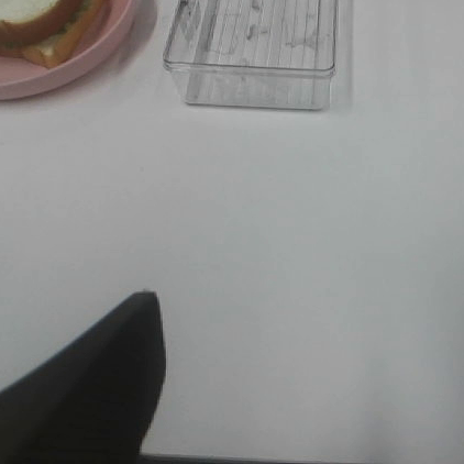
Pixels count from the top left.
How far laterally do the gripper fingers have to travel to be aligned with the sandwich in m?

Left: 0.218 metres.

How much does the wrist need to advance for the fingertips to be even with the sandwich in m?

0.370 metres.

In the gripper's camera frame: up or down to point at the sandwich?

Up.

